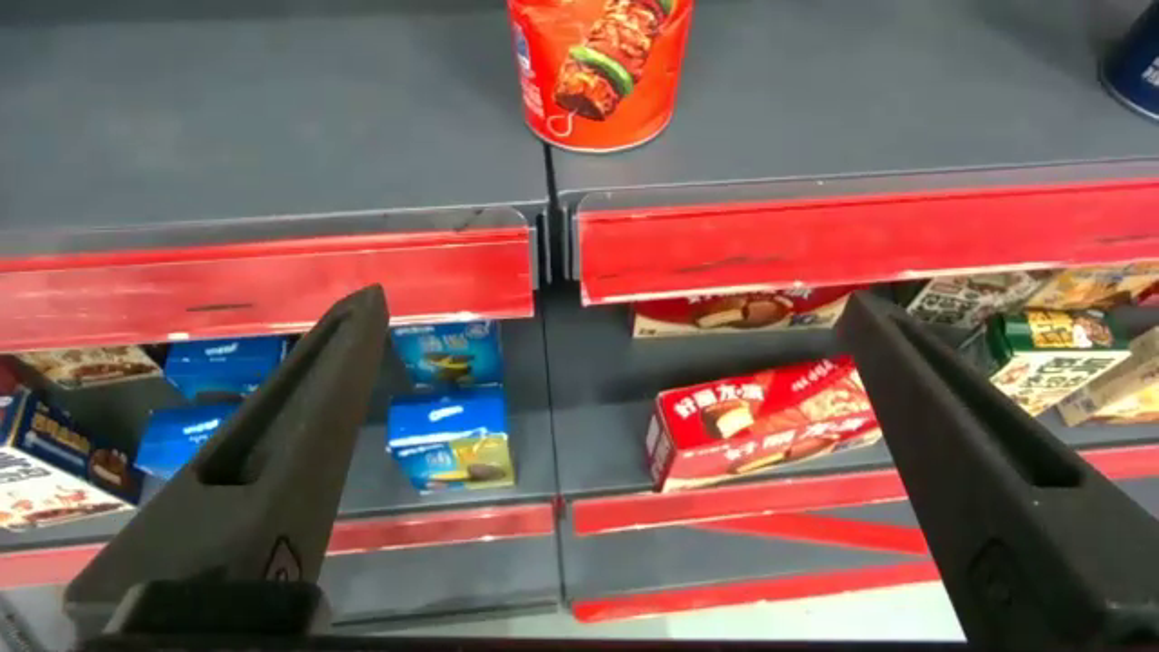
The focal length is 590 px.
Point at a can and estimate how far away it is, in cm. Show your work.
Location: (598, 46)
Opposite edges: (520, 76), (678, 76)
Apparent span = 678 - 520 = 158 px
Real span ~ 6.0 cm
Depth = focal length * real span / apparent span = 590 * 6.0 / 158 = 22.4 cm
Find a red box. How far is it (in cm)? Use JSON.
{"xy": [743, 424], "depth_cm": 49.7}
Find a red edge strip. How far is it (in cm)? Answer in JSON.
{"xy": [440, 527], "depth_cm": 56.9}
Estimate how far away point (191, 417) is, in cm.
47.6
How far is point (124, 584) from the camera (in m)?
0.063
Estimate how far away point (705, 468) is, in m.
0.522
